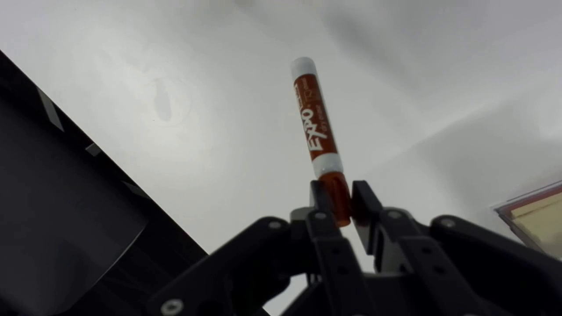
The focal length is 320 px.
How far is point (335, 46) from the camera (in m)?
0.29
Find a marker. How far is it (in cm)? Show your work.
Pixel: (325, 156)
Edge pixels: (308, 145), (333, 138)
Size in pixels = √((333 - 308)² + (145 - 138)²) = 26 px
Real size ≈ 1.5 cm
Distance from the camera = focal length × real size / size in pixels = 320 × 1.5 / 26 = 18.5 cm
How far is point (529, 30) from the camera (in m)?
0.28
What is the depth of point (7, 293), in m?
0.62
